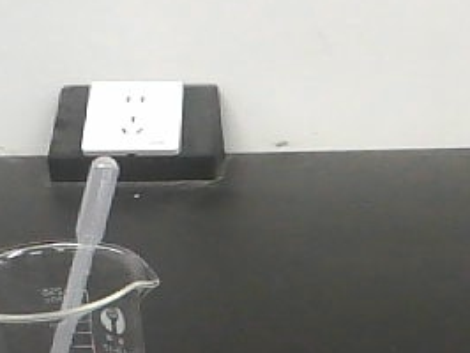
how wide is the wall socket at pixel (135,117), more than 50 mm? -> Yes
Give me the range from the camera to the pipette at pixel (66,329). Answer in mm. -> 334 mm
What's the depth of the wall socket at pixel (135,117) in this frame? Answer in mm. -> 808 mm
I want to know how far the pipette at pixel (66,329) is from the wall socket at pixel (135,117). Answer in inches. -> 20.3 in
